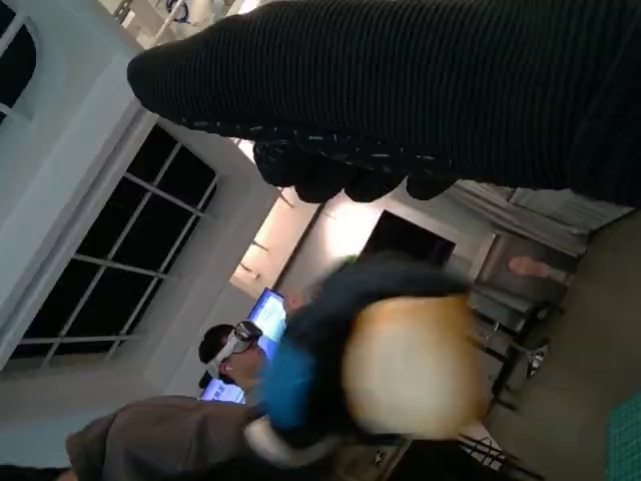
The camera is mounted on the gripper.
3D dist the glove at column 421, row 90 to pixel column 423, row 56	5 millimetres
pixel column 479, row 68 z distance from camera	57 millimetres
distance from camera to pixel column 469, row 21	57 millimetres
